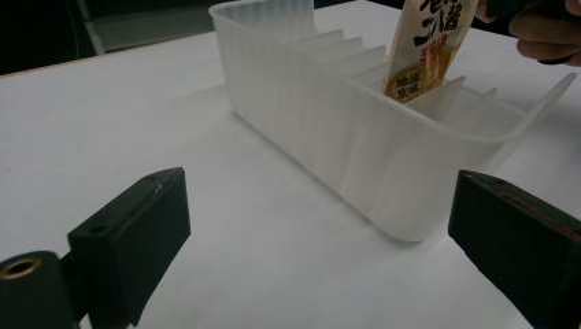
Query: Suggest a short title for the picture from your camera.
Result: Sauce packet in divided bin
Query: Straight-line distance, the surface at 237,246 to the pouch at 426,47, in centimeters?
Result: 18.0 cm
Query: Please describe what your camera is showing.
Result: A translucent white plastic bin with dividers sits on a white table, holding a printed packet, with dark gripper fingers in the foreground and part of a hand at the upper right.
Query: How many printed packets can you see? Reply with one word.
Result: One
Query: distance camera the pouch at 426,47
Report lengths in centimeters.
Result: 19.7 cm
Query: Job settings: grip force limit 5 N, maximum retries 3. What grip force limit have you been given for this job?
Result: 5 N
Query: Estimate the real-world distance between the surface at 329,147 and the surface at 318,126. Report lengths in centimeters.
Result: 1.5 cm
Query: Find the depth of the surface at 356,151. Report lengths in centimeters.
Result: 18.0 cm
